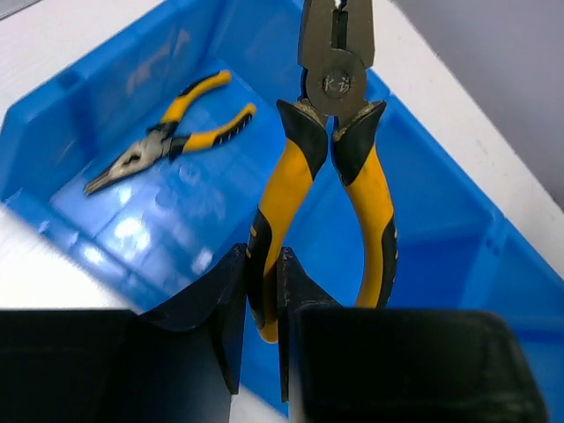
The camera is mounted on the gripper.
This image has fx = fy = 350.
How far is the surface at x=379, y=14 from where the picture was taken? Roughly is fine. 0.46 m.
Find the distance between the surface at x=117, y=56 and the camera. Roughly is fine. 0.19 m.
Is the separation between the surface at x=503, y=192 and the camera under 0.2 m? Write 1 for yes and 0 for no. 0
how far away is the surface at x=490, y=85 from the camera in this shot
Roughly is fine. 0.53 m.
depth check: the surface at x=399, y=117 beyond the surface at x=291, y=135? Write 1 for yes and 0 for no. 1
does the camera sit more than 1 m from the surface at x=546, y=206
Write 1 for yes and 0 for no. 0
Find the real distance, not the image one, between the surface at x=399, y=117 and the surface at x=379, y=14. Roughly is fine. 0.27 m.
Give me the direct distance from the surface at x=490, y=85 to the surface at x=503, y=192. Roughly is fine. 0.17 m.
